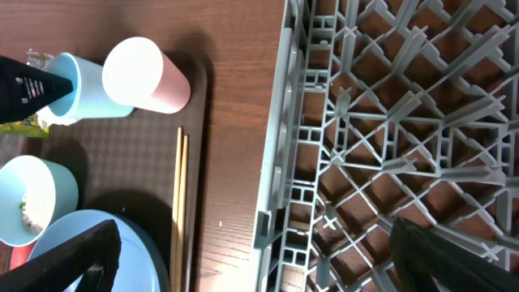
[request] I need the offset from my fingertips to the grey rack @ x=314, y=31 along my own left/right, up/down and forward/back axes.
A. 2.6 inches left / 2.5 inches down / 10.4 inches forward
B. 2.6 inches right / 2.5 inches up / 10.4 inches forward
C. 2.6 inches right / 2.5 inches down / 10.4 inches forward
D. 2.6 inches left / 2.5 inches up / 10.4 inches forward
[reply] B
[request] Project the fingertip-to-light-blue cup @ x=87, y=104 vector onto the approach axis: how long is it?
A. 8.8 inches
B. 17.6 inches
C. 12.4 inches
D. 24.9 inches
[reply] A
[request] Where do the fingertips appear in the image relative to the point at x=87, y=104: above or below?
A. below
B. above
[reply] A
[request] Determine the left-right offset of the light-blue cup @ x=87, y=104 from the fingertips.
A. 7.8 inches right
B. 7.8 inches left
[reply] B
